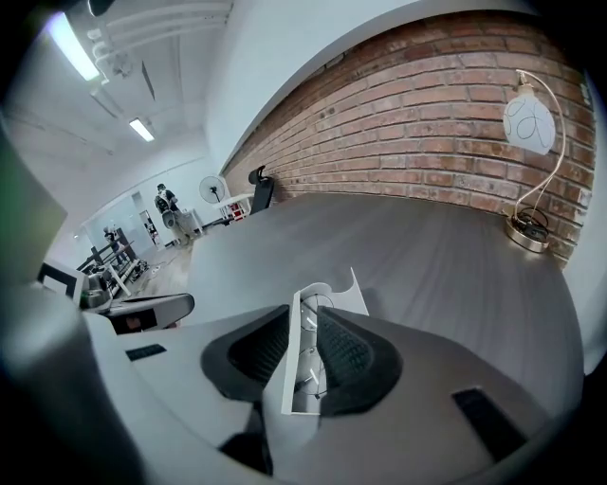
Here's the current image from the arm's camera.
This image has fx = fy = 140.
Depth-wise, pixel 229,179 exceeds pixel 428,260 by 122.3 in.
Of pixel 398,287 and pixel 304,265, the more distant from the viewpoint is pixel 304,265.
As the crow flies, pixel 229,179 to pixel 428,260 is 164.3 in.
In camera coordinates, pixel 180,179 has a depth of 129.2 in.
